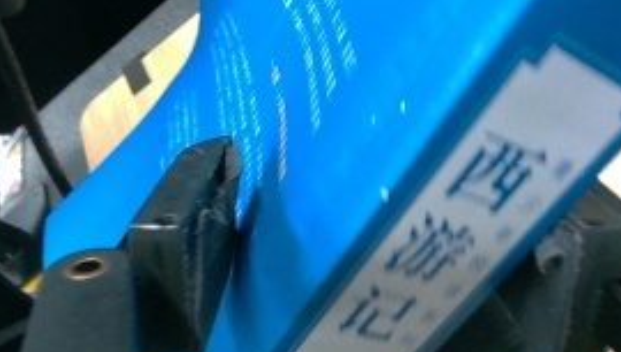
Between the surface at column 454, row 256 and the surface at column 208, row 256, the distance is 4 cm.
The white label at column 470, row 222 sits 6 cm from the camera.
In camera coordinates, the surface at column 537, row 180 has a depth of 6 cm.
